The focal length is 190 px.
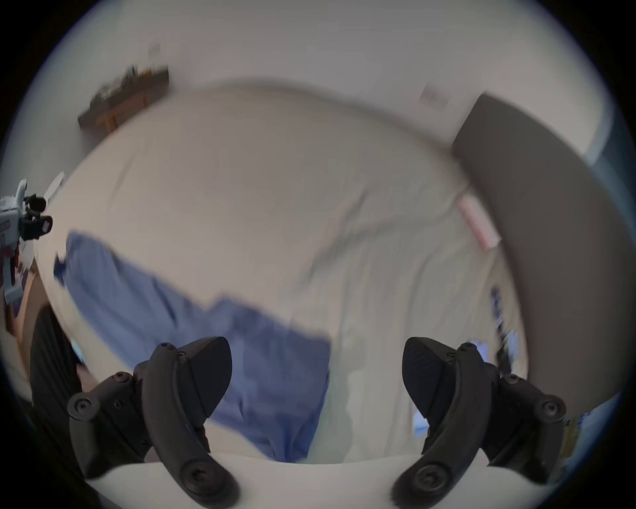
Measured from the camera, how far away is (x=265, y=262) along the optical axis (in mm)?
314

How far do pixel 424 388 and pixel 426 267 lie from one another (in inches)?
14.39

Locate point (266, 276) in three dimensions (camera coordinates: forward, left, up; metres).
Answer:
(0.303, 0.085, -0.036)

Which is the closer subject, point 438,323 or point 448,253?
point 438,323

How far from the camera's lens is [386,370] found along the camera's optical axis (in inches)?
10.03

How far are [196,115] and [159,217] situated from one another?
65.3 centimetres

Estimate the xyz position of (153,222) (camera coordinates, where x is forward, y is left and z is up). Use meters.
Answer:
(0.302, 0.358, 0.069)

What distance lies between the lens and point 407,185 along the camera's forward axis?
20.85 inches

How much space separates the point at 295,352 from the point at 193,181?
44.3 cm

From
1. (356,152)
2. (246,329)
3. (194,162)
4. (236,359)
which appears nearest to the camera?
(236,359)

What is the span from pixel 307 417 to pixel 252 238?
0.31 metres

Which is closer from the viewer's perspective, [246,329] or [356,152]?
[246,329]

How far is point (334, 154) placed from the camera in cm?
52.6

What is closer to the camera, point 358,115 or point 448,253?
point 448,253

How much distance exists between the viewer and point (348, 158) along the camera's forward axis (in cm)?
52.8

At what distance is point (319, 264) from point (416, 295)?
0.20 m

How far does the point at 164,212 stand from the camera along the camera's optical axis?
12.59 inches

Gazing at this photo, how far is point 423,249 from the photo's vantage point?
402mm

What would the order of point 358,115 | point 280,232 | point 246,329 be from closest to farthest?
point 246,329, point 280,232, point 358,115

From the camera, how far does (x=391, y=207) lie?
451 millimetres

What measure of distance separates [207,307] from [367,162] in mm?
576

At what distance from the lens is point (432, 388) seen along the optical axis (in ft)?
0.20

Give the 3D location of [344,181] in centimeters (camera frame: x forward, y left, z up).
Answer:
(46.5, -7.0, 19.2)
